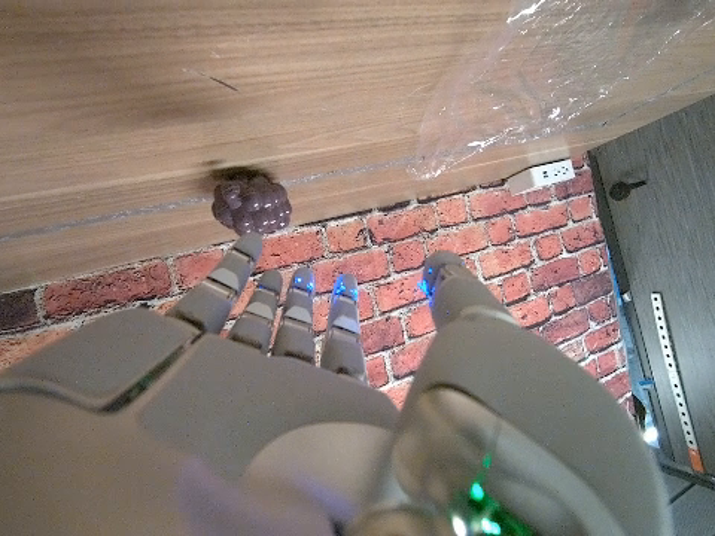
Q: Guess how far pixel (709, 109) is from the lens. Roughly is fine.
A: About 159 centimetres.
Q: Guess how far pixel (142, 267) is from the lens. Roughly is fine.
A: About 54 centimetres.
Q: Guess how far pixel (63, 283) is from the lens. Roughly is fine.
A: About 49 centimetres.
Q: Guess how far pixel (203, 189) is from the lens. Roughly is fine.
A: About 33 centimetres.
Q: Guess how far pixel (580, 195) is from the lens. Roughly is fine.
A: About 101 centimetres.
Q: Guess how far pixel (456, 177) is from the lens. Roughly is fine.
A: About 69 centimetres.
